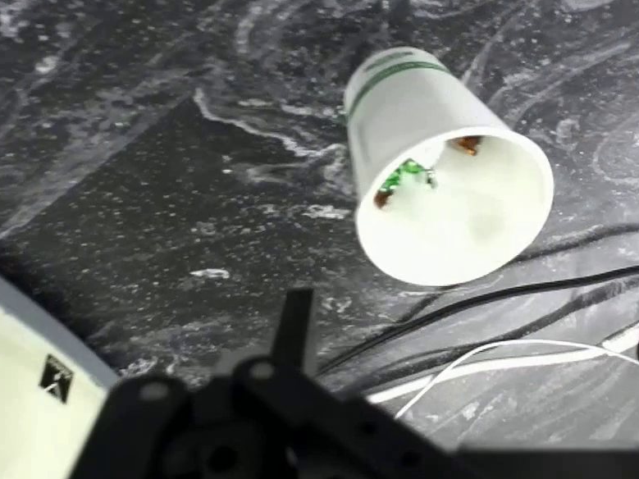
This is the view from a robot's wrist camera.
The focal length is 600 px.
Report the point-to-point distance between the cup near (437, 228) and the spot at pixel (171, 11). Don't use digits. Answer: seventeen centimetres
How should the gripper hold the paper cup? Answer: Gently, to avoid crushing it
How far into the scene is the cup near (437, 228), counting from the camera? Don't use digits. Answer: twenty-nine centimetres
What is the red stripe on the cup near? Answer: The stripe on the cup is green, not red, and it is near the cup's base.
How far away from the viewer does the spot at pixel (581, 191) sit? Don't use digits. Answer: forty-two centimetres
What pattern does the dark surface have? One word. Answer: Marbled
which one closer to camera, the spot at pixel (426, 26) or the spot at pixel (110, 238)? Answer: the spot at pixel (426, 26)
